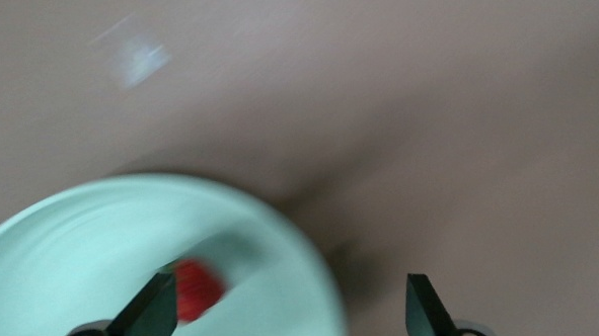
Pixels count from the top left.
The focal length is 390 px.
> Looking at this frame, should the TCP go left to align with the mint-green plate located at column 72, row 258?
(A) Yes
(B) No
(A) Yes
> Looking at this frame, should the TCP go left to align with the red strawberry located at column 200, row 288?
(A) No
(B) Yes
(B) Yes
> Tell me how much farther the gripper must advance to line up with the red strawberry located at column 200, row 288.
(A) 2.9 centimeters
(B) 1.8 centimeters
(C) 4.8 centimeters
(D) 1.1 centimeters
(A) 2.9 centimeters
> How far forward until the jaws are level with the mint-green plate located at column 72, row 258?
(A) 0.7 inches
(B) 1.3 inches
(B) 1.3 inches
